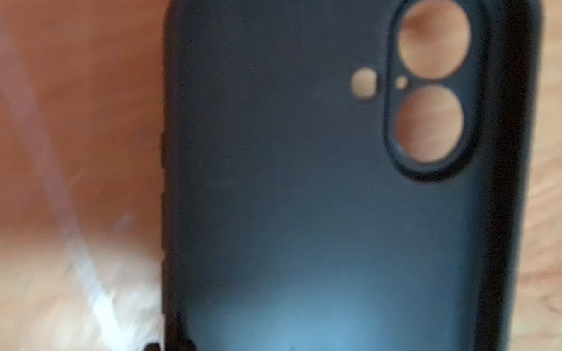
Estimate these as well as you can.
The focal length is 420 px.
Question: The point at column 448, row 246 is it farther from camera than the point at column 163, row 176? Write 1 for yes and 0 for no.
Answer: 1

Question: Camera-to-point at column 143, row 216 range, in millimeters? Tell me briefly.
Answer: I'd say 108 mm.

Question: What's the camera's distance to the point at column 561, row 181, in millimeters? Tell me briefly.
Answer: Roughly 137 mm from the viewpoint.

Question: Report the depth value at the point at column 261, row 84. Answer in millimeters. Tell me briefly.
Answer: I'd say 102 mm.

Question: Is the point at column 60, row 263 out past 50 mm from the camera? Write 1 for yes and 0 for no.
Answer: 1

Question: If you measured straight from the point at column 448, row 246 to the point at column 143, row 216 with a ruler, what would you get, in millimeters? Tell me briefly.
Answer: 79 mm

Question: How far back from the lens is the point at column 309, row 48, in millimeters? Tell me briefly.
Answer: About 103 mm.

